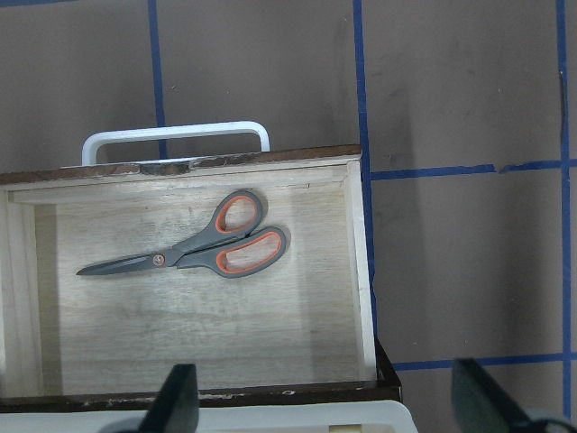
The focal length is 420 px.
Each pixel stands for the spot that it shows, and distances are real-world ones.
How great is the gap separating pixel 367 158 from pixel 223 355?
273 mm

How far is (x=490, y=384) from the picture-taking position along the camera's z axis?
12.3 cm

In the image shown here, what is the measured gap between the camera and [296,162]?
335 mm

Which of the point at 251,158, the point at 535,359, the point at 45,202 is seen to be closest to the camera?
the point at 251,158

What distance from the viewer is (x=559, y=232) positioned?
0.499 m

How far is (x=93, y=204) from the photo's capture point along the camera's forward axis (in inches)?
15.74

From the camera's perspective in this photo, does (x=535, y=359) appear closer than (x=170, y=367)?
No

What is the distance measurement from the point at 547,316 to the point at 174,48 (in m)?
0.551

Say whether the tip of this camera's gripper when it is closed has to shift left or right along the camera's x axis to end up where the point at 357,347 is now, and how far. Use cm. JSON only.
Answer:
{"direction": "right", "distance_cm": 4.7}

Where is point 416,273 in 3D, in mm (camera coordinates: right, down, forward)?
(154, 67, 507)

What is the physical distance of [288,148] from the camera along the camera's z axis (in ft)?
1.633

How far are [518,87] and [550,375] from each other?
0.352 meters

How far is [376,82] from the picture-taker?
0.489 meters

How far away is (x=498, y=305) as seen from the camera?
1.665 feet

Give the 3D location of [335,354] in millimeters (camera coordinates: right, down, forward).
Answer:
(43, 126, 389)

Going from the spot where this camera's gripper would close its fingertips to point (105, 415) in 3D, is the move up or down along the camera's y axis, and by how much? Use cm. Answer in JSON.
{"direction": "down", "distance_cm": 8.5}

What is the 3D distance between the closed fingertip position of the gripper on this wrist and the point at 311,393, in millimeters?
159

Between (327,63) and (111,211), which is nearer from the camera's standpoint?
(111,211)

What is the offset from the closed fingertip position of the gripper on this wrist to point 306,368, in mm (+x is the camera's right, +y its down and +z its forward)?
(4, 82, 228)

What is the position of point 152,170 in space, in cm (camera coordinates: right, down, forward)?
(-11.2, -3.9, 34.2)

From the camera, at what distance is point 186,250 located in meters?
0.390

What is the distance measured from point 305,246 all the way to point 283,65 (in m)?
0.228

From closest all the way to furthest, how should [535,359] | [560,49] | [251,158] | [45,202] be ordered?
[251,158], [45,202], [560,49], [535,359]

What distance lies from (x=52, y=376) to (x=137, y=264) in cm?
13.3

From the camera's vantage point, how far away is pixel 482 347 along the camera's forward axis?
1.680ft

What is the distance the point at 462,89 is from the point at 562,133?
128 mm

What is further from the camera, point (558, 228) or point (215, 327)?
point (558, 228)
